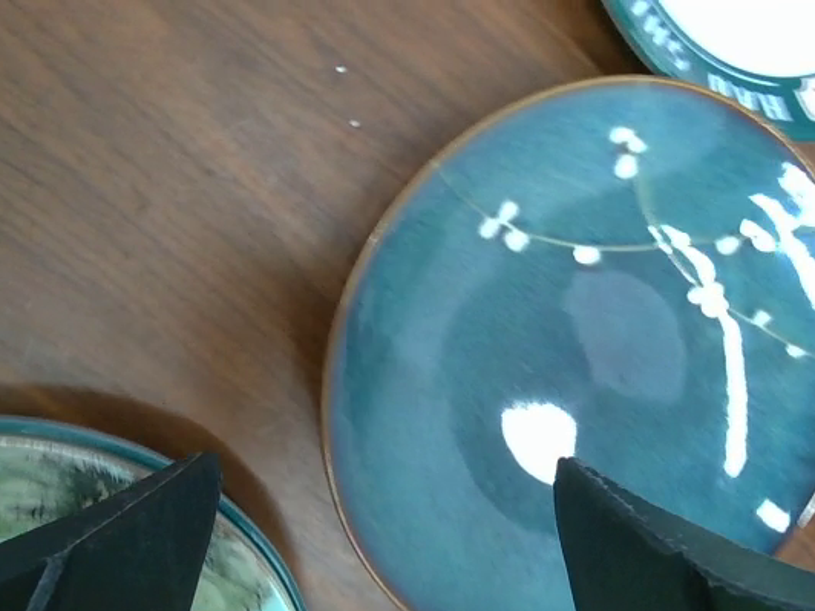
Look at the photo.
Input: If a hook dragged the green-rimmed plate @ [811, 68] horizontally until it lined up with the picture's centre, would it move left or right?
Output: left
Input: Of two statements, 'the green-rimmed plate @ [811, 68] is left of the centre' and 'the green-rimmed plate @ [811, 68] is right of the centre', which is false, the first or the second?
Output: the first
